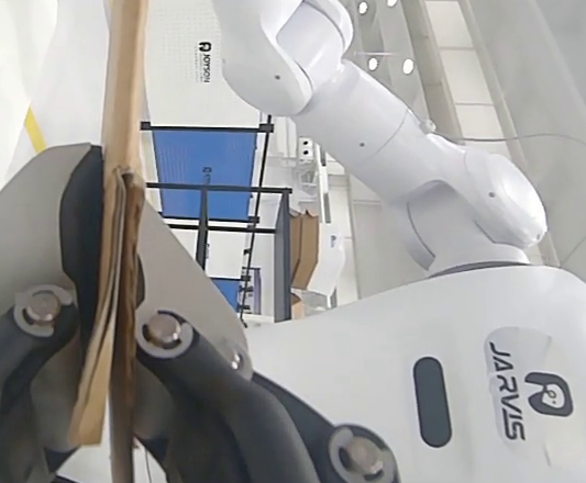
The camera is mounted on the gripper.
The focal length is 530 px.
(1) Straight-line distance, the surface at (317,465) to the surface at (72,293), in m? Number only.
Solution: 0.049
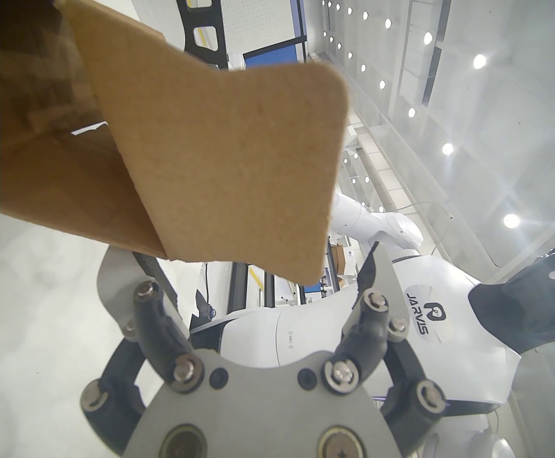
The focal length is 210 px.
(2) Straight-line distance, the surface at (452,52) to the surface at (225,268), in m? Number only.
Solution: 5.143
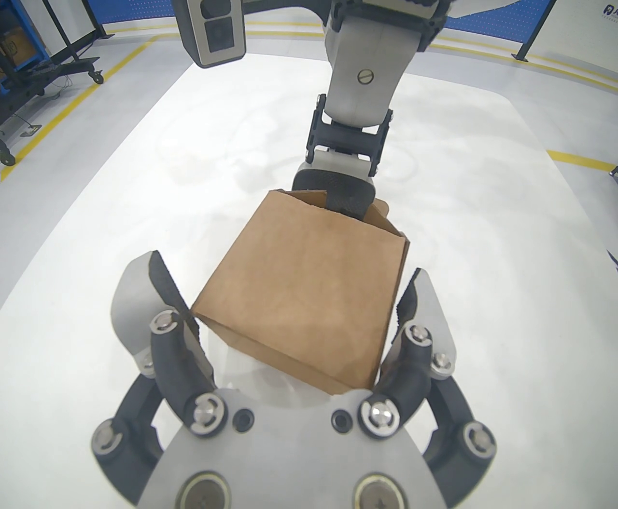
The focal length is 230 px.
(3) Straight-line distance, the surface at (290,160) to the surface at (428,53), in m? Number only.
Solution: 2.861
